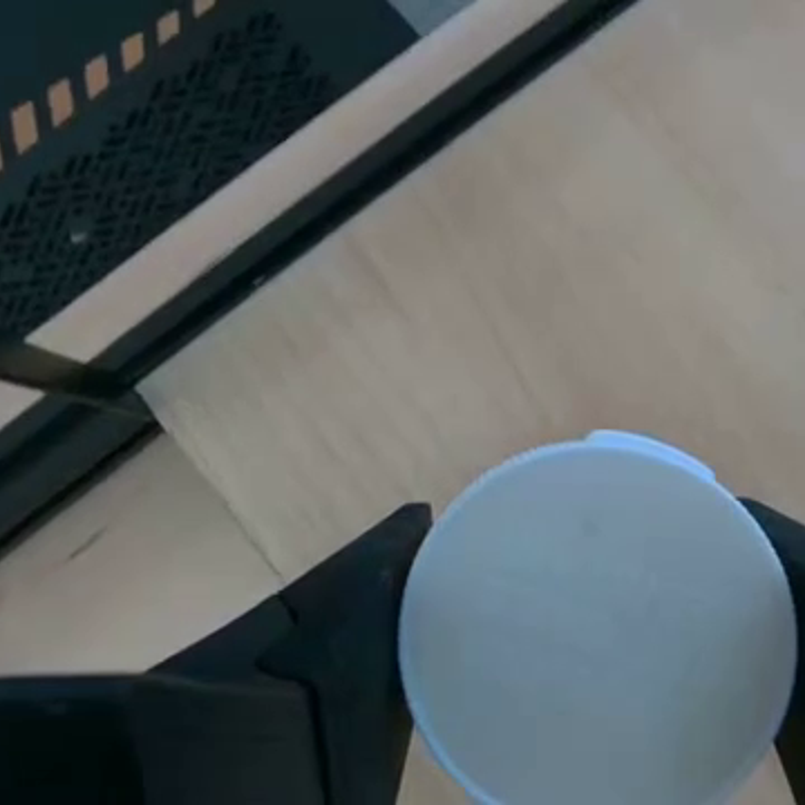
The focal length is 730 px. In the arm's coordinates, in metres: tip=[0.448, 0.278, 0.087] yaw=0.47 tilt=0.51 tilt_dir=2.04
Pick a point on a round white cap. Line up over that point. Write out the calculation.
Round white cap: pixel (595, 620)
Going straight down, the gripper lands at: (574, 536)
Error right in the picture ≈ 0.000 m
Error up in the picture ≈ -0.009 m
Picture right, in the arm's axes = (cos(yaw), sin(yaw)) = (cos(0.47), sin(0.47)) = (0.892, 0.453)
Picture up, in the arm's axes = (-sin(yaw), cos(yaw)) = (-0.453, 0.892)
Move = error right × picture right + error up × picture up = 0.000 × (0.892, 0.453) + (-0.009) × (-0.453, 0.892) = (0.004, -0.008) m
New position = tip + move = (0.448, 0.278) + (0.004, -0.008) = (0.452, 0.270) m
Length of the move = √(0.004² + (-0.008)²) = 0.009 m
Lined up already (within 0.02 m)? 0.009 < 0.02, so yes
